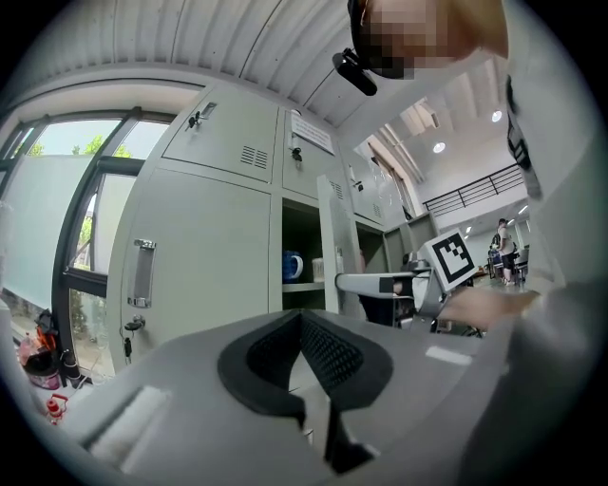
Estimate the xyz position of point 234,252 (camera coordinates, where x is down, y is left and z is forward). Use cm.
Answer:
(2.2, 12.6, 24.9)

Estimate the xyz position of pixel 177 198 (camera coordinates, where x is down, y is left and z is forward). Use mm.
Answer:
(-78, 230, 209)

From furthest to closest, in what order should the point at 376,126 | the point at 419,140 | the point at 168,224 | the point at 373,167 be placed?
1. the point at 419,140
2. the point at 376,126
3. the point at 373,167
4. the point at 168,224

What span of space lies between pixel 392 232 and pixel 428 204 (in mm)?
6721

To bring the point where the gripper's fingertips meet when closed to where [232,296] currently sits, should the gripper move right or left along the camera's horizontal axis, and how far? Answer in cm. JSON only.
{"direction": "left", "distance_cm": 13.0}

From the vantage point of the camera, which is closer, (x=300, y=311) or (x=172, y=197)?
(x=300, y=311)

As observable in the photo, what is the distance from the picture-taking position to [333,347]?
0.232ft

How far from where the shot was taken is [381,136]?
11.403 feet

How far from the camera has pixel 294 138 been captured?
44.1 cm

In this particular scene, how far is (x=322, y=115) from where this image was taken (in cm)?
134.2

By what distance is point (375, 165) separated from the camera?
2.977 ft

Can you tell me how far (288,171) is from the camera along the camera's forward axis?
0.380 metres

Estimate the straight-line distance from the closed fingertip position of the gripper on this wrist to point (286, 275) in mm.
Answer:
277

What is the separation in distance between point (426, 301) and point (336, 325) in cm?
13.6

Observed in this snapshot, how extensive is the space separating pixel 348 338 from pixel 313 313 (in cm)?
3.6

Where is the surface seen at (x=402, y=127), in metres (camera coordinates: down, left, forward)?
(-3.618, -3.171, 3.286)

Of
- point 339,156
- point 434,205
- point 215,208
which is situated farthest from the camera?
point 434,205

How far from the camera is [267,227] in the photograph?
30.1 centimetres

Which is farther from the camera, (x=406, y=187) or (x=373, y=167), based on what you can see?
(x=406, y=187)

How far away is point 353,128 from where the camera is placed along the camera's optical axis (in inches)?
51.07

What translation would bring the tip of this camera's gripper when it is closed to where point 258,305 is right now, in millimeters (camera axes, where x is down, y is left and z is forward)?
(66, 89, 139)

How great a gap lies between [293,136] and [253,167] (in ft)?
0.788

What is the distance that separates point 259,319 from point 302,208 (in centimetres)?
33.6

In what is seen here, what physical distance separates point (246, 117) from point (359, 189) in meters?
0.475

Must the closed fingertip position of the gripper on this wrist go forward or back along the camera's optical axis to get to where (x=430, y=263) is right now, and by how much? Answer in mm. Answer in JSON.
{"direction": "forward", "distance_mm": 35}

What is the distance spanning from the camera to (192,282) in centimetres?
19.7
